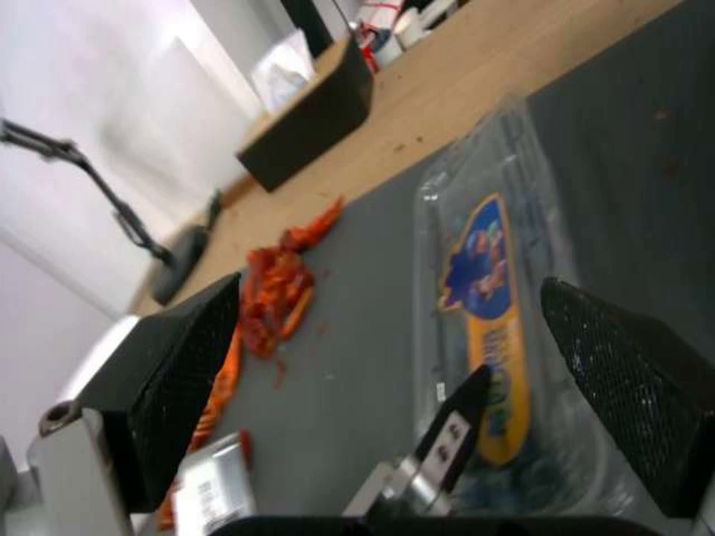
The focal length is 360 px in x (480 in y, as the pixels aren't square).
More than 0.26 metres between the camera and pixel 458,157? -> yep
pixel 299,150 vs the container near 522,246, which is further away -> pixel 299,150
